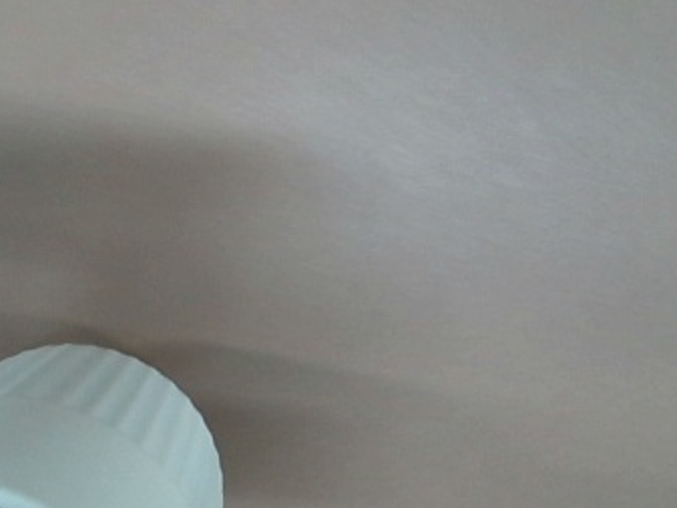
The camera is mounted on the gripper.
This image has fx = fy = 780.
Does the spot at column 59, row 482 lie farther from the camera than the spot at column 501, row 41? (Y/N)
Answer:
N
How far apart, point to point, are the spot at column 569, row 133 and the spot at column 59, row 482 in centimetres?
Answer:
16.4 cm
What distance separates the spot at column 521, row 490 from the spot at column 607, row 494 in centimetres?
Answer:
2.6 cm
How far is the spot at column 579, row 492 from where the picture was taken in centimetres?
Answer:
23.8 cm
How far is the spot at column 370, row 482 to the spot at column 579, row 492 in centimetres?
Answer:
6.3 cm
Give me the depth of the spot at column 607, row 494. [centimetres]
Answer:
23.9 cm
What's the camera's distance to the spot at column 370, row 482 in centimetres?
Answer:
23.0 cm
